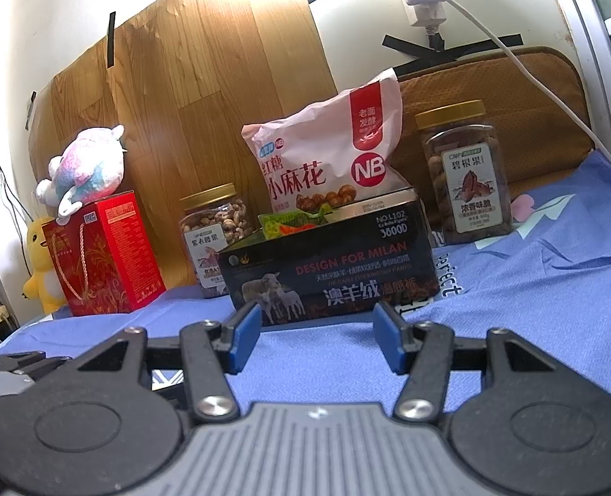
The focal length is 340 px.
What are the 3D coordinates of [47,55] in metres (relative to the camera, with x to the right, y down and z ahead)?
(-0.648, -0.459, 0.550)

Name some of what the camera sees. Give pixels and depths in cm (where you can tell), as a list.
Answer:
- white cable (547,90)
- plush toy (84,168): 45.0 cm
- gold-lidded nut jar (216,236): 46.3 cm
- brown cushion (507,81): 37.4 cm
- yellow plush (43,263): 55.2 cm
- pink snack bag (325,154): 42.0 cm

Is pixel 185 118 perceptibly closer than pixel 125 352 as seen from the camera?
No

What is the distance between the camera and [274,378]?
235 millimetres

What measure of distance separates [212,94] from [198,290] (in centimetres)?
32.2

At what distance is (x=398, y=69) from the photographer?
0.427 metres

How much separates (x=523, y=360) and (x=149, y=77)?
65.0cm

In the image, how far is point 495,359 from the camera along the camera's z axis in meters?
0.070

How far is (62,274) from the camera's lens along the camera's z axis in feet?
1.671

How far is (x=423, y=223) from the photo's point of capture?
0.880ft

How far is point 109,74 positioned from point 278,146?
1.377ft

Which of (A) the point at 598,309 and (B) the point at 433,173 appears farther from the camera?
(B) the point at 433,173

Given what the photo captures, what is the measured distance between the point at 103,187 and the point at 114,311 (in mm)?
215

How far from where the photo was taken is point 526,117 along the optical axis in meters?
0.381

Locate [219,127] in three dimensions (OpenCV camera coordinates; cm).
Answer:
(-14.0, -19.4, 51.3)

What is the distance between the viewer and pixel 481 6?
0.363 meters

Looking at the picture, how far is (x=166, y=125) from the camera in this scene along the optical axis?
1.751ft

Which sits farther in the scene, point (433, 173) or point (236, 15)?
point (236, 15)
